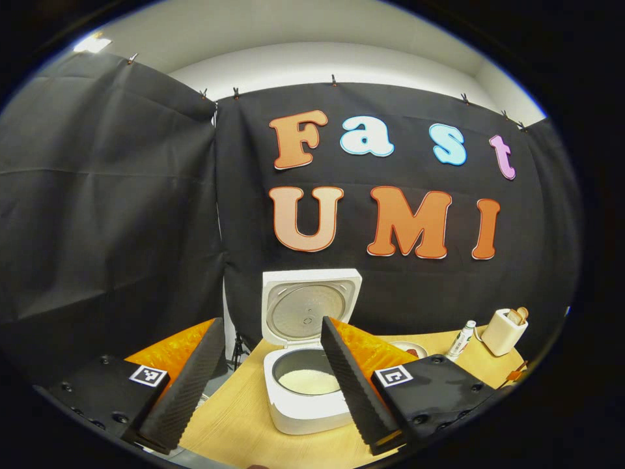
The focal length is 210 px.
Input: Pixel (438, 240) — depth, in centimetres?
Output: 77.1 cm
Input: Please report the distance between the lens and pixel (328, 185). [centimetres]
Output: 85.4 cm
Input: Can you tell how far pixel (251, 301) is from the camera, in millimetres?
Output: 1024 mm
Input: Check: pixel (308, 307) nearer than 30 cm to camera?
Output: no
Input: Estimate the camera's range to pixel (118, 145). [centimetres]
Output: 40.3 cm
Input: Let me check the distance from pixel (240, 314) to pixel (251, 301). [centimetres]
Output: 11.7 cm
